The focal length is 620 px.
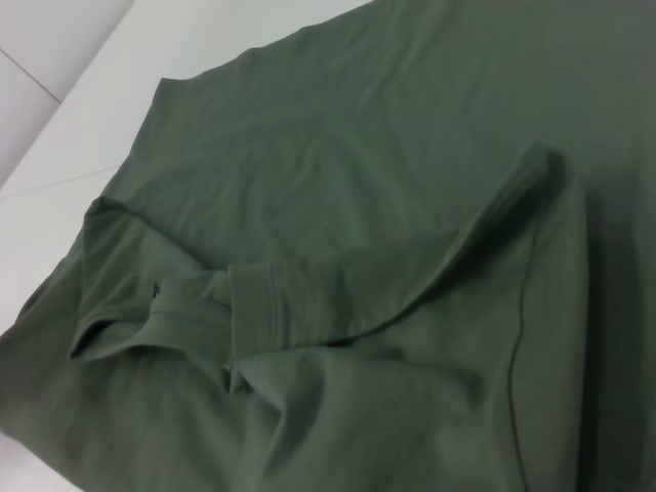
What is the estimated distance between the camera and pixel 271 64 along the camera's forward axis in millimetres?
595

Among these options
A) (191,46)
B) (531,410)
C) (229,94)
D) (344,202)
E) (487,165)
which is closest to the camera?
(531,410)

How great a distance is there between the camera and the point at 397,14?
1.678 feet

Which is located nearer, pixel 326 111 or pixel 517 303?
pixel 517 303

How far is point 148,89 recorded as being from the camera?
76.5 centimetres

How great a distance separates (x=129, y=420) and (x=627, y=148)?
313 millimetres

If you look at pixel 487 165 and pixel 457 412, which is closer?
pixel 457 412

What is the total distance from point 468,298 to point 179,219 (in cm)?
28.5

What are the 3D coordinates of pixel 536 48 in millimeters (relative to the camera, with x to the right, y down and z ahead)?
(124, -123, 383)

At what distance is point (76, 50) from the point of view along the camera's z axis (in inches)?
39.45

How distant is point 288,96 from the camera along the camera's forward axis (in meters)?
0.531

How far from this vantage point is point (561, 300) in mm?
263

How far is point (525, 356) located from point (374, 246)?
117 millimetres

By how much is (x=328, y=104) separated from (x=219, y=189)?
109 millimetres

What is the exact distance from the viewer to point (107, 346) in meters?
0.441

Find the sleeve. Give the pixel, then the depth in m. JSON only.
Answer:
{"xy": [268, 306], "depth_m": 0.368}

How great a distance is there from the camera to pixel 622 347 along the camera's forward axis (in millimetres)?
237

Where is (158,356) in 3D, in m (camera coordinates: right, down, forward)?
(-0.112, 0.069, 0.399)
